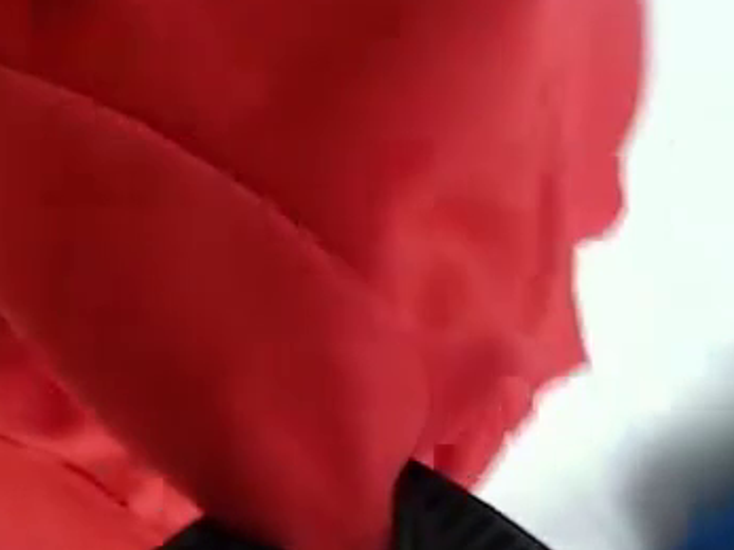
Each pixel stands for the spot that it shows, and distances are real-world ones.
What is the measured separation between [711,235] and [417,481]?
103 mm

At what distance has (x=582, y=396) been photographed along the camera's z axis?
0.21m

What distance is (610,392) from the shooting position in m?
0.21

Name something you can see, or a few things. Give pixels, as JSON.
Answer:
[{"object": "red shirt", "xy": [104, 153]}]

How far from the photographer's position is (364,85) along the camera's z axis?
14.7 cm

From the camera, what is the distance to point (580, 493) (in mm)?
211

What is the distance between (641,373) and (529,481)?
1.34 inches

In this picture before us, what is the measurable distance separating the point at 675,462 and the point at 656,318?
0.03 m

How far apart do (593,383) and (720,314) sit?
0.101 ft

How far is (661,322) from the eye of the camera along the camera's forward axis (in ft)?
0.67

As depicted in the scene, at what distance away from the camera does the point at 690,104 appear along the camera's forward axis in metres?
0.19

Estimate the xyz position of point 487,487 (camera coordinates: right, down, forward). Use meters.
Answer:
(0.027, 0.047, 0.209)

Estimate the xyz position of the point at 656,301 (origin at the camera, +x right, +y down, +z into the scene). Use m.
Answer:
(0.061, 0.006, 0.203)

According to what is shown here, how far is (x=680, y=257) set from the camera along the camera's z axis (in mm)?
201

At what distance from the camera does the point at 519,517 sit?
212 millimetres
